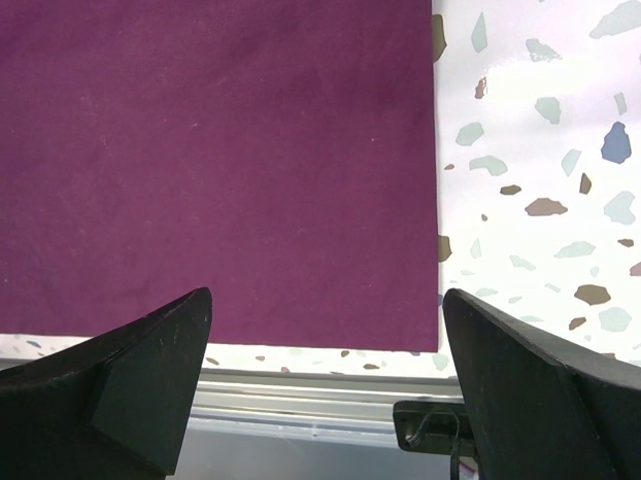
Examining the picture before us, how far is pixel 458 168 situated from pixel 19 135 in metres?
0.269

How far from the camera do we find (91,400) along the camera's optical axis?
0.076 meters

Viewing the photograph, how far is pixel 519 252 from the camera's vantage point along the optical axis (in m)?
0.237

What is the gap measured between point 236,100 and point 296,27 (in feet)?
0.163

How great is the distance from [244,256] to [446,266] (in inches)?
5.33

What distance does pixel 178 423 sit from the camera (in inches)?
4.62

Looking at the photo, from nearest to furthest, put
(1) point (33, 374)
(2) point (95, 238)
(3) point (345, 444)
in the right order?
(1) point (33, 374), (2) point (95, 238), (3) point (345, 444)

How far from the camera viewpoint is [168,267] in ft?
1.004

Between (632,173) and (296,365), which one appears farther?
(296,365)

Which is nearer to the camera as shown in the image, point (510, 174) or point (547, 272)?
point (510, 174)

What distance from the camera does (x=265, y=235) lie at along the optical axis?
0.879 ft

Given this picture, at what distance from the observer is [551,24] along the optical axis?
0.168 metres

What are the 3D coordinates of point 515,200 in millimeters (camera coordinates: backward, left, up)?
(-218, -107, 22)

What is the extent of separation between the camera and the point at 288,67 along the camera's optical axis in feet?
0.656

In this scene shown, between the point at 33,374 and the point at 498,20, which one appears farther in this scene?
the point at 498,20

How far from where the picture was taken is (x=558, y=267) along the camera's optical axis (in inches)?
9.33

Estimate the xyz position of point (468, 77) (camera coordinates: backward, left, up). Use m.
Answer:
(-0.187, -0.069, 0.076)

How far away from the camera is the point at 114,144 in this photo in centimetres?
24.9

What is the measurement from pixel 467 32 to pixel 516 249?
0.409 feet

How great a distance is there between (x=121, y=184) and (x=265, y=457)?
0.355 meters

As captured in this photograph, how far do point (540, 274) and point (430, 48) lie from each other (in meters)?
0.150

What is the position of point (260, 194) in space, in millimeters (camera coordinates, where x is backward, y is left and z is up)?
(-249, 37, 28)

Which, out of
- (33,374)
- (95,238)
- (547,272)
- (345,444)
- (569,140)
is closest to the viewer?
(33,374)
